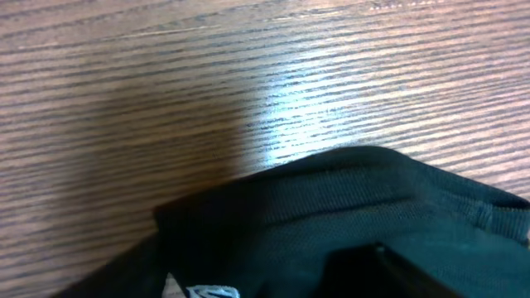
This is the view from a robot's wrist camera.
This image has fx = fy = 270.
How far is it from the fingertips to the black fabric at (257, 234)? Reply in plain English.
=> Straight-line range from the fingertips to the black fabric at (257, 234): 0.4 centimetres.
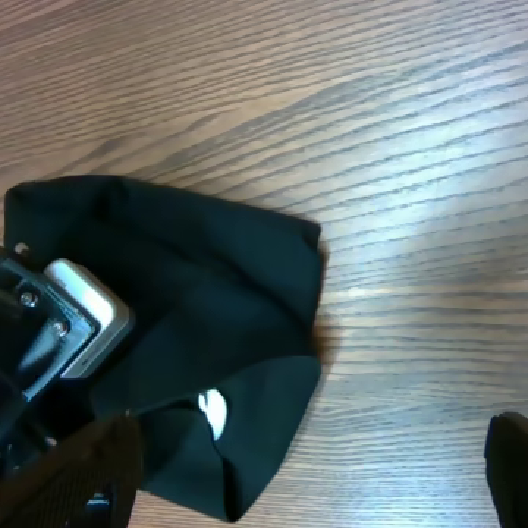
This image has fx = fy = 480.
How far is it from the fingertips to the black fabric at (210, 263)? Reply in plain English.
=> Straight-line range from the fingertips to the black fabric at (210, 263): 22.0 centimetres.
